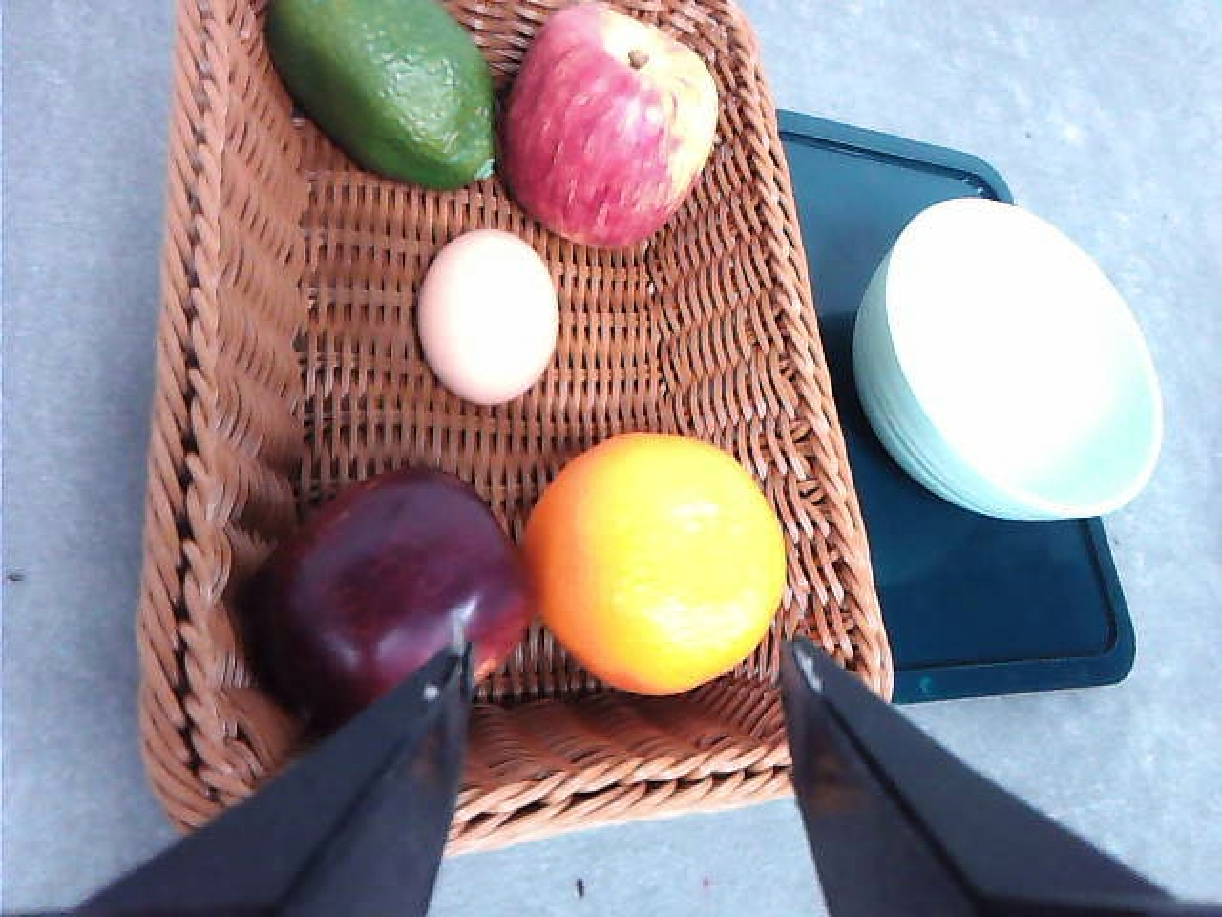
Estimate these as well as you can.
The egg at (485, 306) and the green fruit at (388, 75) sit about 8 cm from each other.
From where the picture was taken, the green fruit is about 27 cm away.
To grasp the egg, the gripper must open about 4 cm.
